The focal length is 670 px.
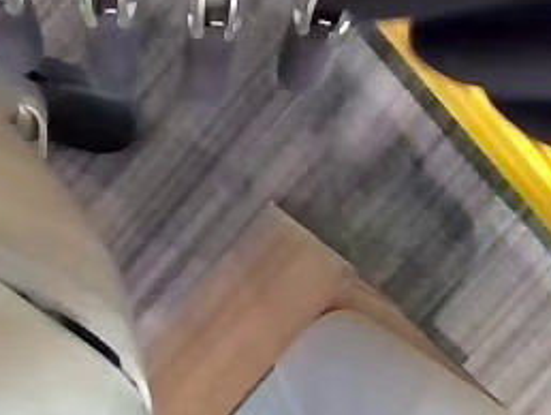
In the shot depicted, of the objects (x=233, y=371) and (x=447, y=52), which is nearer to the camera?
(x=447, y=52)

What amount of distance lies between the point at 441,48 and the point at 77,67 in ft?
1.669

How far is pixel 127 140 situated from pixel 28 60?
427mm

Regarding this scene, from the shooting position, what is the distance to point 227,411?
0.520 meters

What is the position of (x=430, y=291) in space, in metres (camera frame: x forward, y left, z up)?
(0.735, -0.162, -0.091)

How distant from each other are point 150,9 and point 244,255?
0.240m

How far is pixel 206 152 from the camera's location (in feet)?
1.997

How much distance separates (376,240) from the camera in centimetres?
69.4

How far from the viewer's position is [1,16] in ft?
0.419

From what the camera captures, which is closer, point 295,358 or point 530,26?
point 530,26

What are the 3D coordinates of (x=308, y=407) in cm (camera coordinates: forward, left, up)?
(46.7, -2.2, -14.1)

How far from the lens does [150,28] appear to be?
563mm

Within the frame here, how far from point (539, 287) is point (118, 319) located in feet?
2.291

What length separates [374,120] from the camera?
65.5 centimetres

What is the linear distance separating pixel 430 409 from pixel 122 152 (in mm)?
333

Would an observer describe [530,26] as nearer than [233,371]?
Yes

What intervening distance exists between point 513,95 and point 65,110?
510 millimetres

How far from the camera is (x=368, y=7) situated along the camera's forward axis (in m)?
0.085

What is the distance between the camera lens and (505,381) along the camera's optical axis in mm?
810

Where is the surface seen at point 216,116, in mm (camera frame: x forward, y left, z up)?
(602, 54, 82)

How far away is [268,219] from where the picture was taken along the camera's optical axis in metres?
0.647
